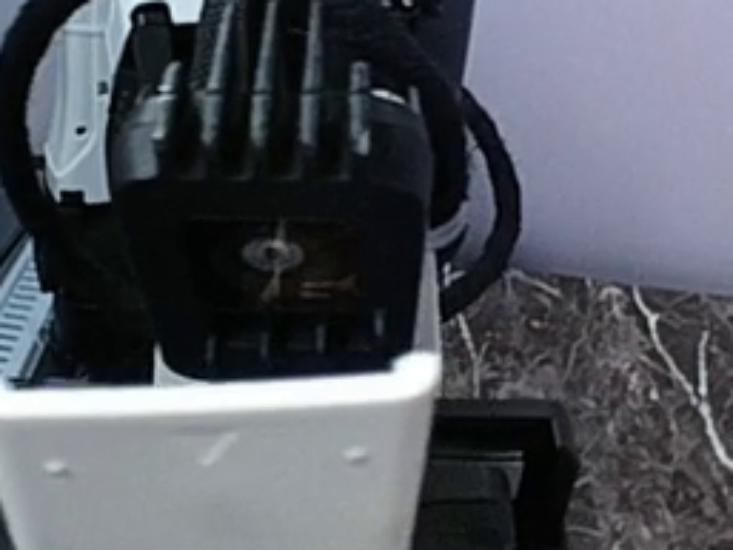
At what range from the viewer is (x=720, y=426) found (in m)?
0.676

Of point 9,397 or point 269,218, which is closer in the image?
point 9,397

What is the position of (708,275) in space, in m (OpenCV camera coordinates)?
(0.309, 0.006, 0.851)

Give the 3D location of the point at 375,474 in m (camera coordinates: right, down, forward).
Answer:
(0.001, 0.015, 0.073)

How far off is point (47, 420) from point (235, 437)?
0.013 m

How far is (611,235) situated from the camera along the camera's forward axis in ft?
2.702

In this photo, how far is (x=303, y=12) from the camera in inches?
4.60

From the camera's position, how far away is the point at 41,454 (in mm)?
67

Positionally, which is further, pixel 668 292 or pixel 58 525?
pixel 668 292

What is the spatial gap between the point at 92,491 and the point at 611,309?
0.728 meters

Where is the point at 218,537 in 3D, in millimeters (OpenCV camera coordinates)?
(-11, 21, 75)

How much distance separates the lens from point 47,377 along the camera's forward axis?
1.980ft

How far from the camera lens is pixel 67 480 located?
6.9 cm

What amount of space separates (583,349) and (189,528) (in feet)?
2.200

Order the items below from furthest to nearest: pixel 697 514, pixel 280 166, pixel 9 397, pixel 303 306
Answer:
pixel 697 514
pixel 303 306
pixel 280 166
pixel 9 397

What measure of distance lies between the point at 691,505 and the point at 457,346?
20.2 centimetres

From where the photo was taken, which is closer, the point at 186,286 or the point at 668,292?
the point at 186,286

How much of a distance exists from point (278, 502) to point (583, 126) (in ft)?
2.370

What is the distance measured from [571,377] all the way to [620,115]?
8.33 inches

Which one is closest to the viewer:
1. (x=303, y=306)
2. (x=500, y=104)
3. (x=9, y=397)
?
(x=9, y=397)

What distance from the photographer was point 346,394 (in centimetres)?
6.9

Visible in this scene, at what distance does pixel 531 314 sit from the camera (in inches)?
29.25

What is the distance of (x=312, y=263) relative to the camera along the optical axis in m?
0.123
